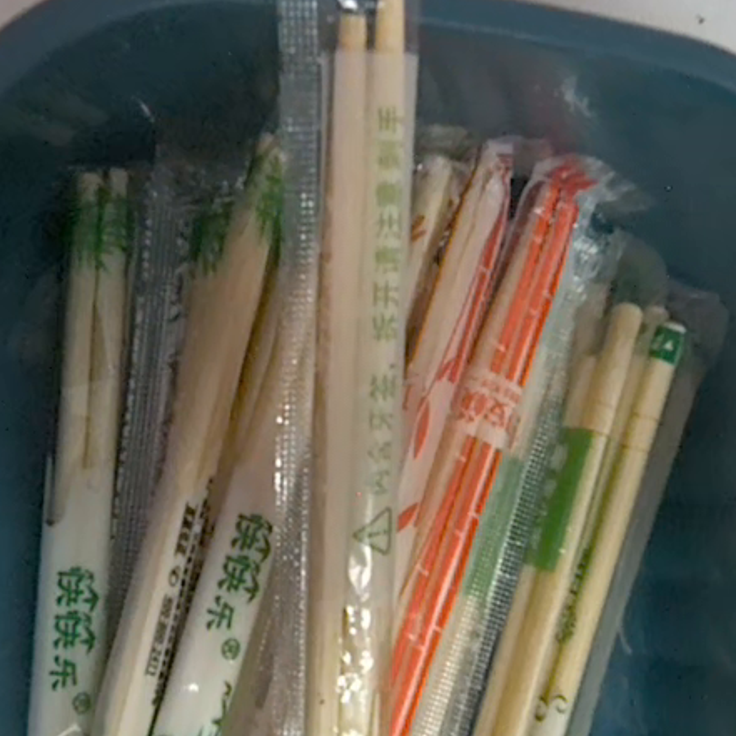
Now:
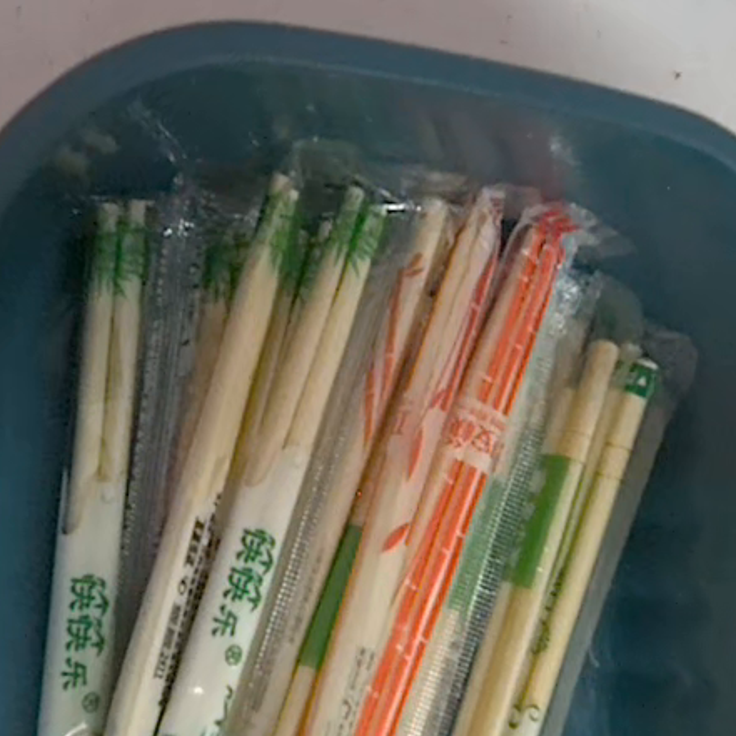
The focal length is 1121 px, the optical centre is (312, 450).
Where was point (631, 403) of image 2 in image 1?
[658, 369]
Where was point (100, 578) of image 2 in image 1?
[89, 570]
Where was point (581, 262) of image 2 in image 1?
[599, 220]
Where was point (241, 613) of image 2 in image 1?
[237, 604]
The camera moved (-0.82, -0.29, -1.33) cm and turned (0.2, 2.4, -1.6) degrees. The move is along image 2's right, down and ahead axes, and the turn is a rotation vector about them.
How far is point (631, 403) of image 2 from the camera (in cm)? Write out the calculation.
In image 1: (658, 369)
Lens distortion: small
Corrected for the turn = (658, 369) rotated by (-0.2, -2.4, 1.6) degrees = (609, 383)
Shift in x = 609 - 631 = -22 px
Pixels from centre = 609 - 312 = 297 px
Depth = (focal length · move right - pixels from centre · move ahead) / shift = (1121 · (-0.82) - 297 · (-1.33)) / (-22) = (-919.22 - (-395.01)) / (-22) = -524.21 / (-22) = 23.8 cm
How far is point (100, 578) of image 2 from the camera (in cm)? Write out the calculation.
In image 1: (89, 570)
Lens distortion: small, but non-square pixels can throw off triangulation
Depth ≈ 20.4 cm
